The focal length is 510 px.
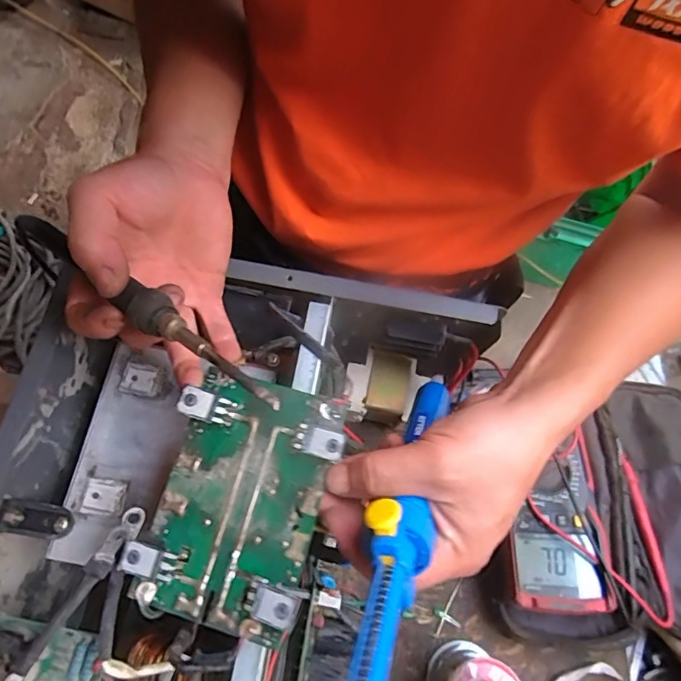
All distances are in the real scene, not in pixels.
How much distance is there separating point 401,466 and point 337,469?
3.7cm

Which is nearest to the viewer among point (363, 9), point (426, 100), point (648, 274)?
point (363, 9)

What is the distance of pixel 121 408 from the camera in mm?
362

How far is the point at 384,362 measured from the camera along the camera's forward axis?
0.464 m

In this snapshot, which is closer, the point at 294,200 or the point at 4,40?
the point at 294,200

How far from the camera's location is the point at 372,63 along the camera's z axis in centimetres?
28.4

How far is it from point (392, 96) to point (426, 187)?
6.9 cm

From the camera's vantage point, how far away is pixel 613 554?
1.515 feet

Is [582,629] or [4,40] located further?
[4,40]

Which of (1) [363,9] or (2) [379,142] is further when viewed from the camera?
(2) [379,142]

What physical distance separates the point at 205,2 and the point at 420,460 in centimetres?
34.2

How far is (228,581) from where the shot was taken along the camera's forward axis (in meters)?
0.268

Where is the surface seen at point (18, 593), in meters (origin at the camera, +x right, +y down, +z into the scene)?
(-0.227, 0.178, 0.363)

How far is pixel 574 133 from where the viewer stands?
26.7 centimetres

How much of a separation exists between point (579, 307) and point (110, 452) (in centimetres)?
32.6

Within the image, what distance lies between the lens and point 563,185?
0.308 metres

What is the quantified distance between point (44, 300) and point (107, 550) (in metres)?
1.132

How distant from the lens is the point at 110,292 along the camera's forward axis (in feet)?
0.818

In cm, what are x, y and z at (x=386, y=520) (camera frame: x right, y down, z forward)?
(2.1, 8.0, 23.0)

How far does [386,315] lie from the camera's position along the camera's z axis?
38.9 centimetres

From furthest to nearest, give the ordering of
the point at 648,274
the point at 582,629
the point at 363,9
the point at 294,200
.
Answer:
1. the point at 582,629
2. the point at 294,200
3. the point at 648,274
4. the point at 363,9

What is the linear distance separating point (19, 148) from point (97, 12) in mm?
576

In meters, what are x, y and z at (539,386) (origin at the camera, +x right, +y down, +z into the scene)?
(0.111, 0.025, 0.287)
